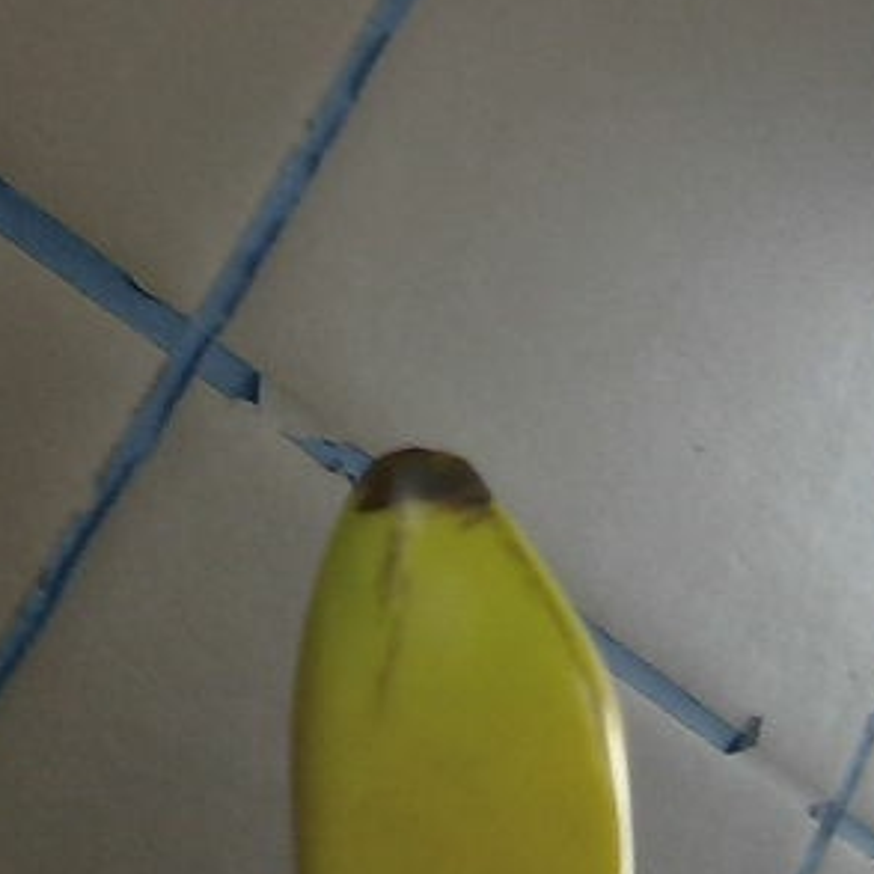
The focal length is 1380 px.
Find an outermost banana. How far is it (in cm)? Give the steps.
Pixel: (462, 819)
Edges: (298, 700), (613, 700)
Span in the image = 613 - 298 = 315 px
Actual span ≈ 4.2 cm
Distance from the camera = focal length × actual span / span in the image = 1380 × 4.2 / 315 = 18.4 cm
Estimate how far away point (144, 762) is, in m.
0.371
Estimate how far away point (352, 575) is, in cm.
18.2
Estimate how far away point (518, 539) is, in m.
0.189
